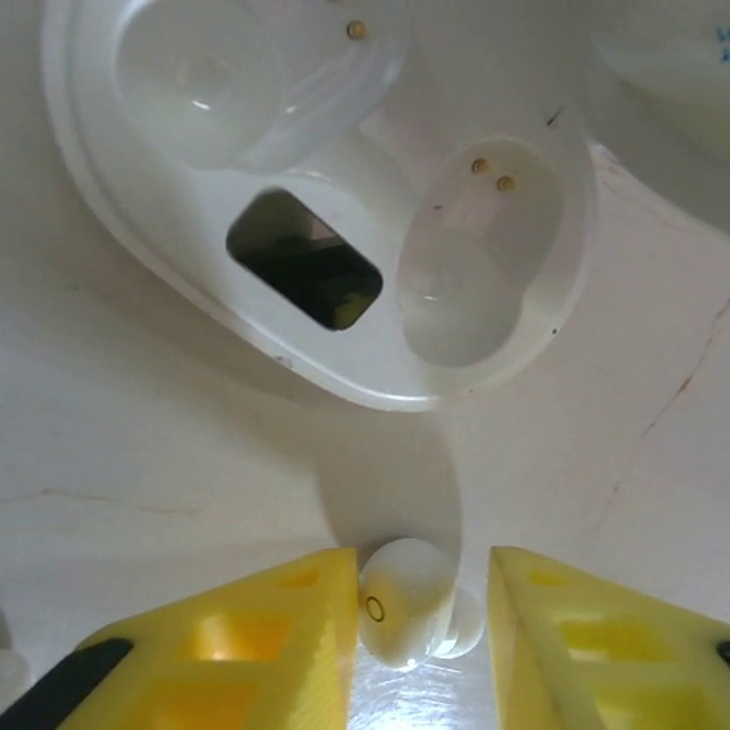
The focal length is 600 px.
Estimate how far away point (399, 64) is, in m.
0.056
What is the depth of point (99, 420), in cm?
7.7
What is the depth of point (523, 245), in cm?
6.6
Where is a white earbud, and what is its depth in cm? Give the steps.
Location: (417, 616)
Endpoints: (364, 641), (454, 579)
Size in the image = √((454 − 364)² + (641 − 579)²) = 109 px
True size ≈ 1.7 cm
Distance from the camera = focal length × true size / size in the image = 600 × 1.7 / 109 = 9.4 cm
